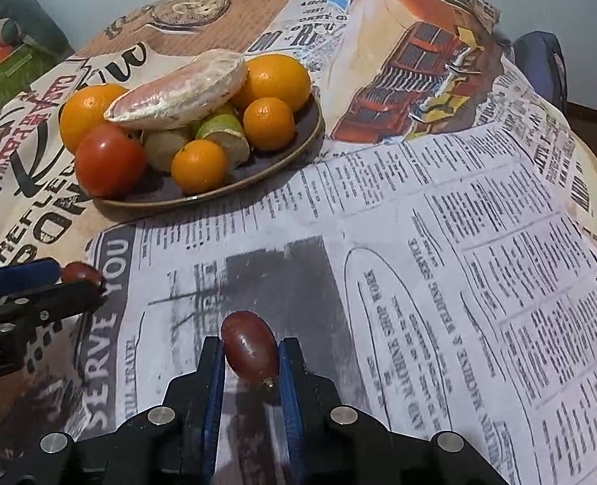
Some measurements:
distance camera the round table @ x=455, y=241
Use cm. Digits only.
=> 18.1
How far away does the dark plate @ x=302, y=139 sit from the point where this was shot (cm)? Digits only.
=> 23.1
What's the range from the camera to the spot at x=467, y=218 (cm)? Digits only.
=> 18.9
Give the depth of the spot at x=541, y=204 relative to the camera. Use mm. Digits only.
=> 190
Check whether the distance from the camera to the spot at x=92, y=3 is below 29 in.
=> No
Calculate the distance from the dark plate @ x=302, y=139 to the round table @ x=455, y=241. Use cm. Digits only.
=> 11.9
